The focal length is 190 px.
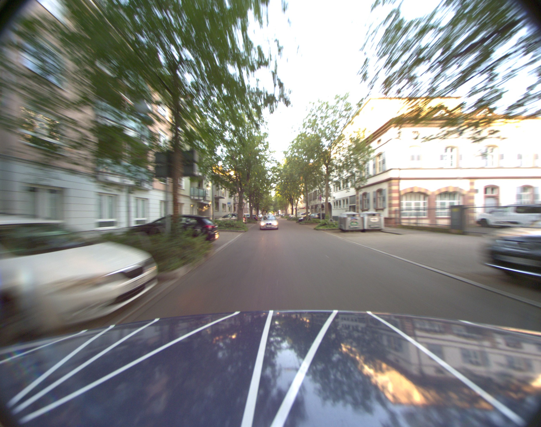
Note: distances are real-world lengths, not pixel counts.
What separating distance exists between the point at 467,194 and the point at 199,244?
22860 millimetres

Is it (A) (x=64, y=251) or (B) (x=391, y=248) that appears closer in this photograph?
(A) (x=64, y=251)

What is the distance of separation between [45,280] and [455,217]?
16.6 m

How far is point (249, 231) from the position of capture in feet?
59.1

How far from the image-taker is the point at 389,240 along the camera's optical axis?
10925mm

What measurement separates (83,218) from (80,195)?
107 centimetres

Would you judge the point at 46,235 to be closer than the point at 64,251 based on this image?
No

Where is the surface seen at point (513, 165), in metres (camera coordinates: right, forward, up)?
(21.69, 17.06, 4.52)

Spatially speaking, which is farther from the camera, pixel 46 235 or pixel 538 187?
pixel 538 187

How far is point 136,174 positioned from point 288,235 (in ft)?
31.5

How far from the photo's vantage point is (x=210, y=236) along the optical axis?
832 centimetres

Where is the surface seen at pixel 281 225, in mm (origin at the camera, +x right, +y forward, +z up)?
(1304, 25175, -1275)

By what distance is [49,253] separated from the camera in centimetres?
314

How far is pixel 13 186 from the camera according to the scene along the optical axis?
21.7 ft

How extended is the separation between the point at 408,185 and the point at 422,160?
257 cm

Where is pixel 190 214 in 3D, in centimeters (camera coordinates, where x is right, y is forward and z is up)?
(-898, 2091, 15)

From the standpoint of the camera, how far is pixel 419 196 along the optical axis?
58.4ft

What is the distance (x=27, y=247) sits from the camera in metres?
3.58

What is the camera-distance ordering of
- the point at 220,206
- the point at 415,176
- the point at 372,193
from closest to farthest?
the point at 415,176
the point at 372,193
the point at 220,206

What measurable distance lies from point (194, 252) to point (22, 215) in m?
6.86

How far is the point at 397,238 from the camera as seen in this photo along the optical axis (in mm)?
11256

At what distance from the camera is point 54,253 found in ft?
10.3

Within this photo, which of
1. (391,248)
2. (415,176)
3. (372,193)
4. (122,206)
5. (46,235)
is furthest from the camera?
(372,193)
